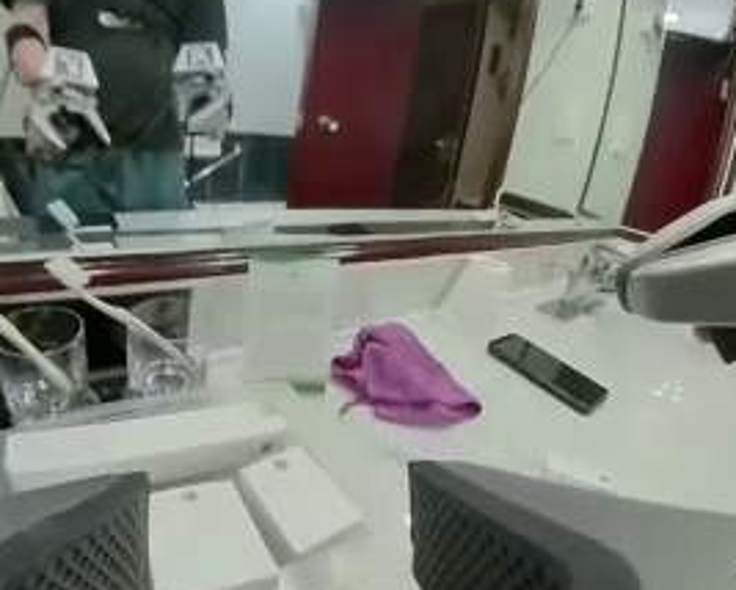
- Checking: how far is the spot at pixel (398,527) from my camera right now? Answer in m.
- 0.312 metres.
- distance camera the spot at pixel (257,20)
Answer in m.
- 1.877 metres.
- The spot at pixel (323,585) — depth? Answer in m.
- 0.210 metres.
